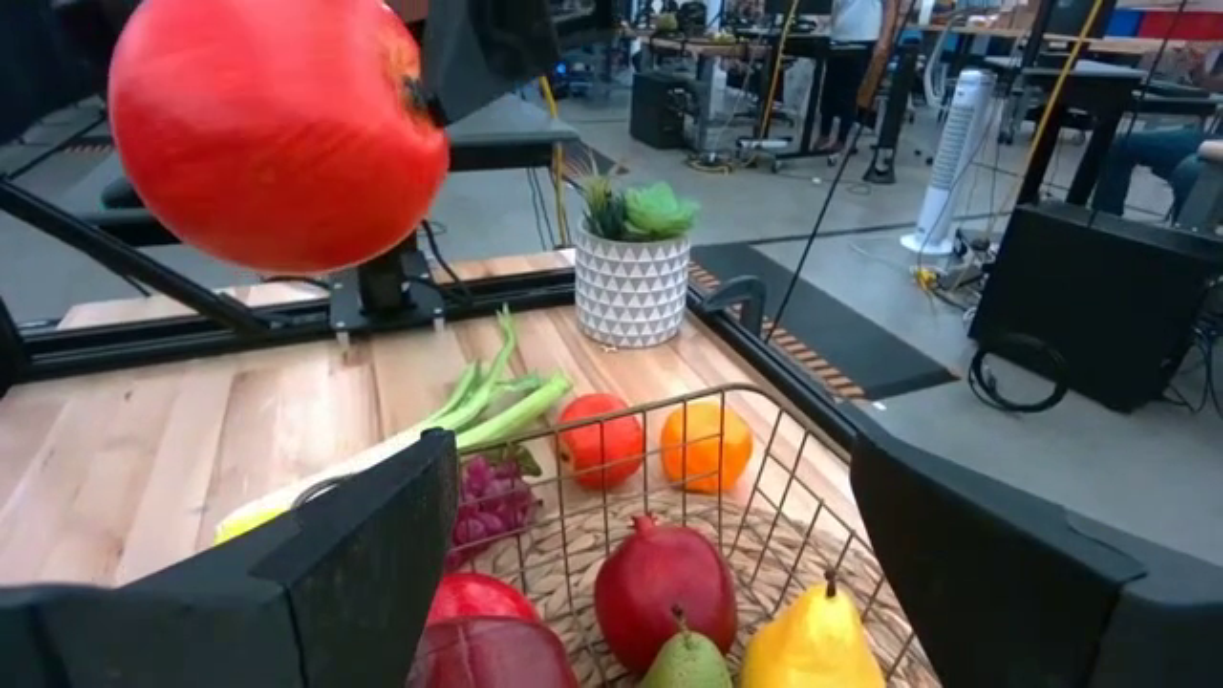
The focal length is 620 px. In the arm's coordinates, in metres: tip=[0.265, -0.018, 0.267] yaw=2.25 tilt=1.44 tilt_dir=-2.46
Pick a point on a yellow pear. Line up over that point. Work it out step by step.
Yellow pear: pixel (822, 641)
Spot straight below the gripper: below the picture
Offset right in the picture ≈ 0.095 m
Offset up in the picture ≈ 0.105 m
Picture right, in the arm's axes = (cos(yaw), sin(yaw)) = (cos(2.25), sin(2.25)) = (-0.628, 0.778)
Picture up, in the arm's axes = (-sin(yaw), cos(yaw)) = (-0.778, -0.628)
Move = offset right × picture right + offset up × picture up = 0.095 × (-0.628, 0.778) + 0.105 × (-0.778, -0.628) = (-0.141, 0.008) m
Goal = tip + move = (0.265, -0.018) + (-0.141, 0.008) = (0.124, -0.010) m
Distance to move = √((-0.141)² + 0.008²) = 0.141 m
Lined up already (within 0.02 m)? 0.141 ≥ 0.02, so no
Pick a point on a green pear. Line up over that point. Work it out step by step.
Green pear: pixel (683, 658)
Spot straight below the gripper: below the picture
Offset right in the picture ≈ 0.026 m
Offset up in the picture ≈ 0.086 m
Picture right, in the arm's axes = (cos(yaw), sin(yaw)) = (cos(2.25), sin(2.25)) = (-0.628, 0.778)
Picture up, in the arm's axes = (-sin(yaw), cos(yaw)) = (-0.778, -0.628)
Move = offset right × picture right + offset up × picture up = 0.026 × (-0.628, 0.778) + 0.086 × (-0.778, -0.628) = (-0.083, -0.034) m
Goal = tip + move = (0.265, -0.018) + (-0.083, -0.034) = (0.182, -0.052) m
Distance to move = √((-0.083)² + (-0.034)²) = 0.090 m
Lined up already (within 0.02 m)? 0.090 ≥ 0.02, so no
